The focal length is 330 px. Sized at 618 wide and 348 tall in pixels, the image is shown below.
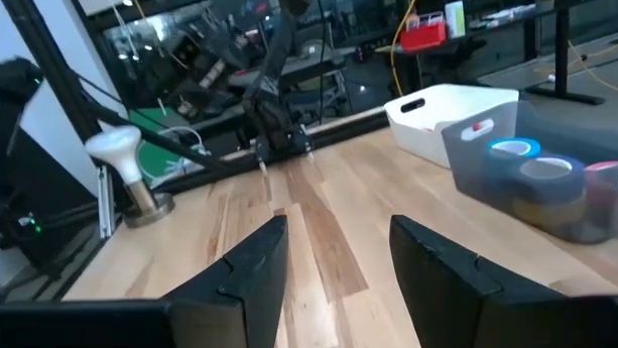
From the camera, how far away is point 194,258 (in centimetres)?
46.5

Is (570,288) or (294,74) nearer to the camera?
(570,288)

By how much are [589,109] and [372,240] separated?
3.090 meters

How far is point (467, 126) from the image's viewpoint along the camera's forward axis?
1.436 ft

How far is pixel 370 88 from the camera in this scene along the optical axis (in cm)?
340.4

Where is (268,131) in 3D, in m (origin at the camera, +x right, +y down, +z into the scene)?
(-0.088, -0.093, 0.719)

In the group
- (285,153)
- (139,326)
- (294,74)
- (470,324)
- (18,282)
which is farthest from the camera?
(18,282)

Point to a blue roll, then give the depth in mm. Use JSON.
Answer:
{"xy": [515, 148], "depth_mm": 385}

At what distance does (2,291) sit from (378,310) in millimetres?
3202

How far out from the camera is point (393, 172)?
0.535 m

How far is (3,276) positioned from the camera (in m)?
2.443

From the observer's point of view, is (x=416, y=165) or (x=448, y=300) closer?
(x=448, y=300)

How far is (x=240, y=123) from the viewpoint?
116.5cm

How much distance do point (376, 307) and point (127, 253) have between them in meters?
0.432

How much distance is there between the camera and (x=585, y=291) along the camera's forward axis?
0.841 feet

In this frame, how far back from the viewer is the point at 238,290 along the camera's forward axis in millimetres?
61

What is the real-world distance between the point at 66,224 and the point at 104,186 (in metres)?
0.149

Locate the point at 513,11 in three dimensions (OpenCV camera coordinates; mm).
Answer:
(1590, -1262, 2480)
